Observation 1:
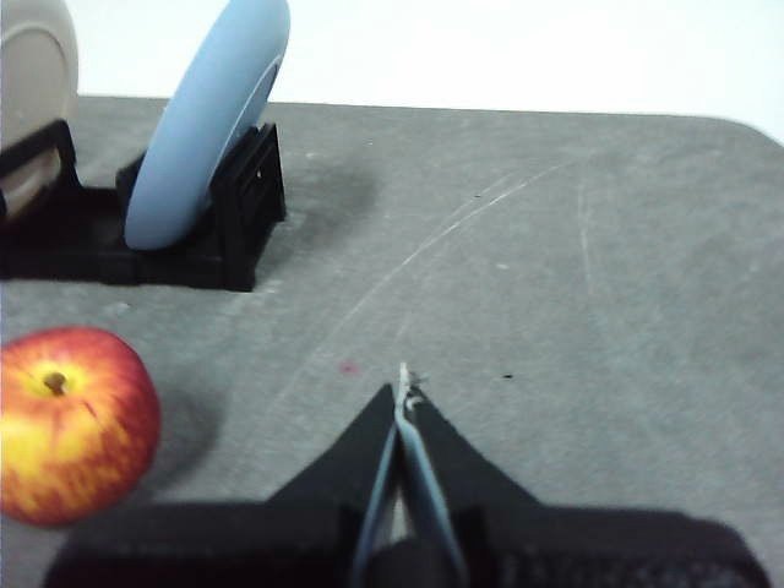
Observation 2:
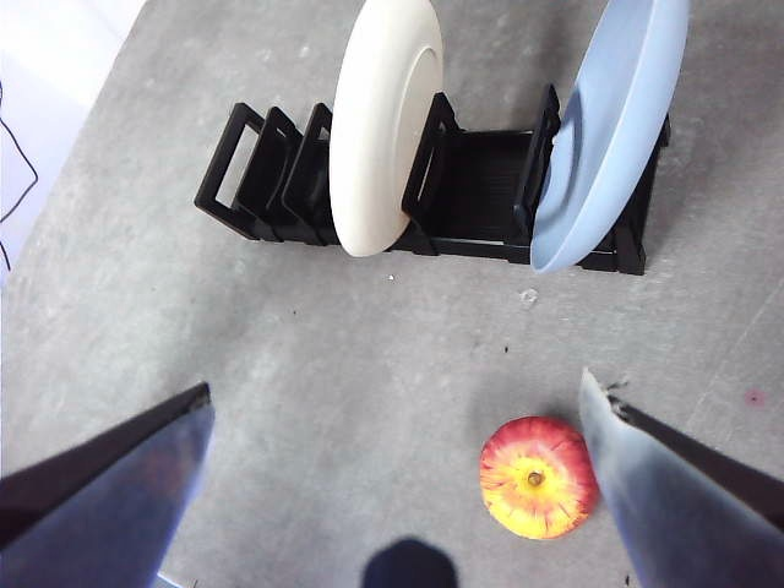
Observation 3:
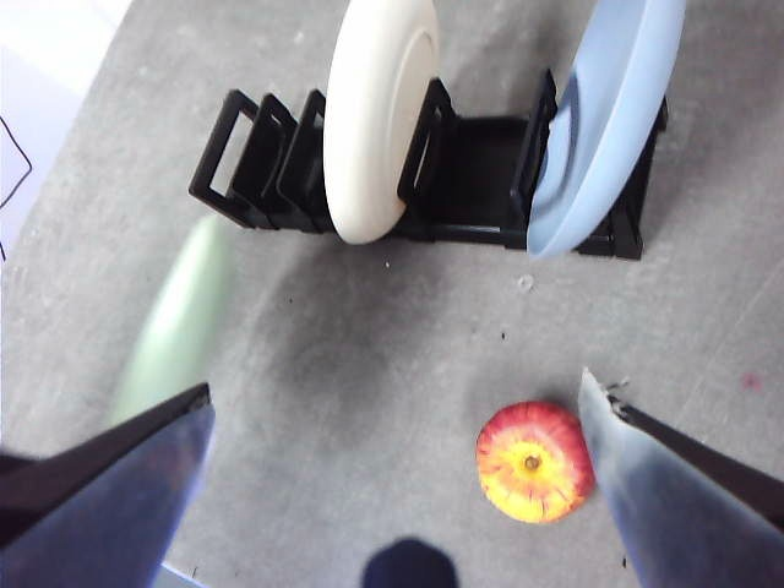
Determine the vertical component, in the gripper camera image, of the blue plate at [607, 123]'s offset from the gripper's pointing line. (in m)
Around 0.053 m up, I think.
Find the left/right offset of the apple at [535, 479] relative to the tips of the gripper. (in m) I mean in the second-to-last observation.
I'd say 0.077 m right.
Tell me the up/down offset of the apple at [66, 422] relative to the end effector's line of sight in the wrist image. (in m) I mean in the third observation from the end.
Offset is 0.042 m down.
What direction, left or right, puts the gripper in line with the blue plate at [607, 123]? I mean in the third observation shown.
I'd say right.
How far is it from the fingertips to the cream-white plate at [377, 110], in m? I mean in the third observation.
It measures 0.252 m.
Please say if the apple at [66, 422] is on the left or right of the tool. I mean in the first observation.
I'd say left.
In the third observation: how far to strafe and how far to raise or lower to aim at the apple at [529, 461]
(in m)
You'd go 0.074 m right and 0.134 m down.
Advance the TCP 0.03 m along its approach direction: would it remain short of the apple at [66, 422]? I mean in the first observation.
Yes.
